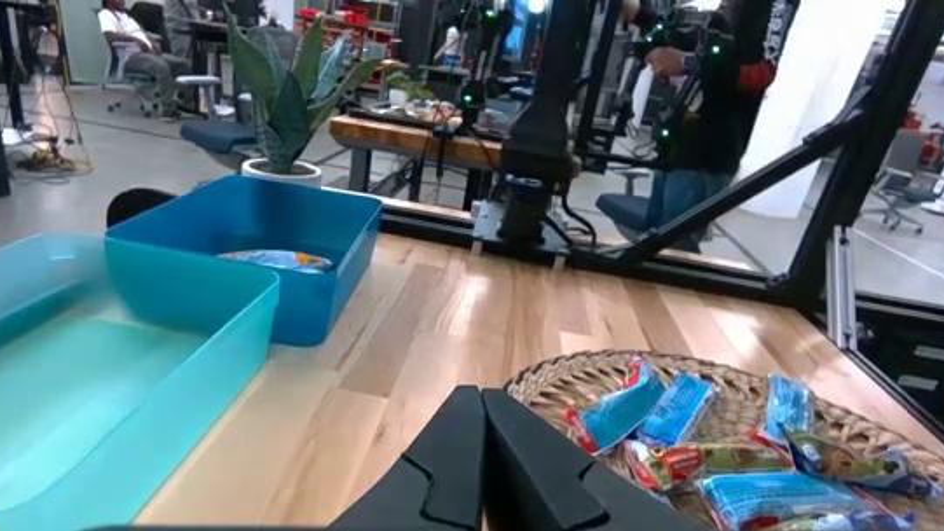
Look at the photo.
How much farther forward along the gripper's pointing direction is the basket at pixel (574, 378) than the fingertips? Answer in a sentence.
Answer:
That'd be 326 millimeters.
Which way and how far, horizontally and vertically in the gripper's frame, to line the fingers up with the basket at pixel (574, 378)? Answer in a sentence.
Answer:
It's 102 millimeters right and 149 millimeters down.
